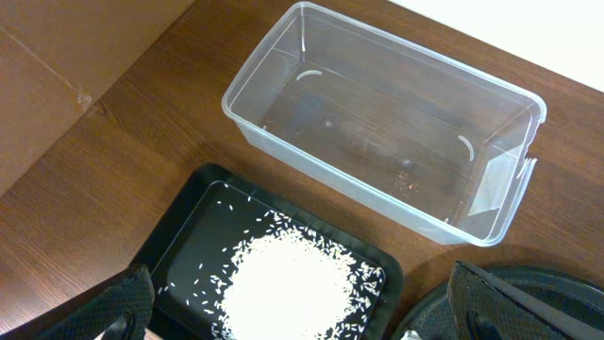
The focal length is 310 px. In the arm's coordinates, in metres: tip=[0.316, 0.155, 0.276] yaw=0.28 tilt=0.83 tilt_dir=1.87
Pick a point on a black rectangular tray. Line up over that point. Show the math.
Black rectangular tray: at (190, 239)
Going straight down, the gripper lands at: (307, 289)
Error right in the picture ≈ -0.147 m
Error up in the picture ≈ 0.057 m
Picture right, in the arm's axes = (cos(yaw), sin(yaw)) = (cos(0.28), sin(0.28)) = (0.961, 0.276)
Picture up, in the arm's axes = (-sin(yaw), cos(yaw)) = (-0.276, 0.961)
Move = error right · picture right + error up · picture up = -0.147 · (0.961, 0.276) + 0.057 · (-0.276, 0.961) = (-0.157, 0.014) m
Target = tip + move = (0.316, 0.155) + (-0.157, 0.014) = (0.159, 0.169) m
Length of the move = √((-0.157)² + 0.014²) = 0.158 m
Lined up to begin with (within 0.02 m)? 0.158 ≥ 0.02, so no
